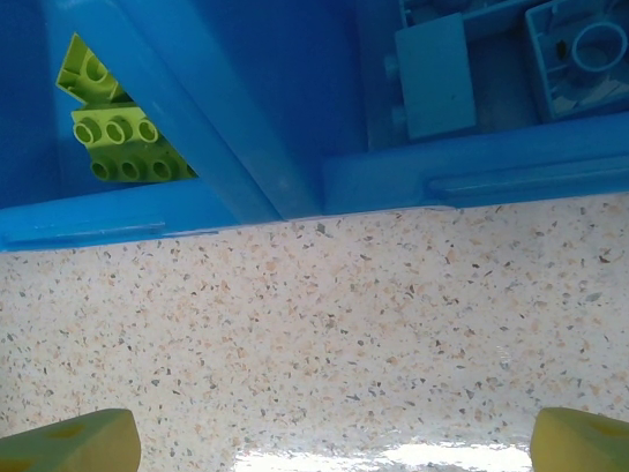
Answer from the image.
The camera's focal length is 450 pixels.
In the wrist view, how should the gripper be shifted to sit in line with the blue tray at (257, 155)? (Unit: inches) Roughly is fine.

Left by 1 inch / up by 2 inches.

